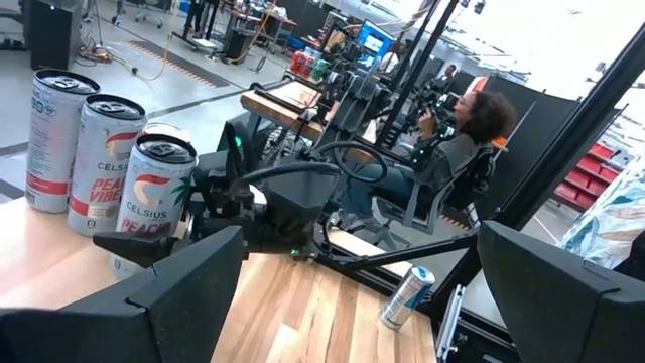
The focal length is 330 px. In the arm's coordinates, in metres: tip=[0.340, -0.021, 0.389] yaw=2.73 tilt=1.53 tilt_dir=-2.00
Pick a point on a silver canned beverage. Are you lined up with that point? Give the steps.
Silver canned beverage: pixel (156, 192)
Where the gripper would land if lowered straight down: below the image
Error right in the image ≈ -0.129 m
Error up in the image ≈ 0.189 m
Image right, in the arm's axes = (cos(yaw), sin(yaw)) = (cos(2.73), sin(2.73)) = (-0.916, 0.400)
Image up, in the arm's axes = (-sin(yaw), cos(yaw)) = (-0.400, -0.916)
Move = error right × image right + error up × image up = -0.129 × (-0.916, 0.400) + 0.189 × (-0.400, -0.916) = (0.043, -0.225) m
Goal = tip + move = (0.340, -0.021) + (0.043, -0.225) = (0.383, -0.246) m
Distance to move = √(0.043² + (-0.225)²) = 0.229 m
Lined up (within 0.02 m)? 0.229 ≥ 0.02, so no
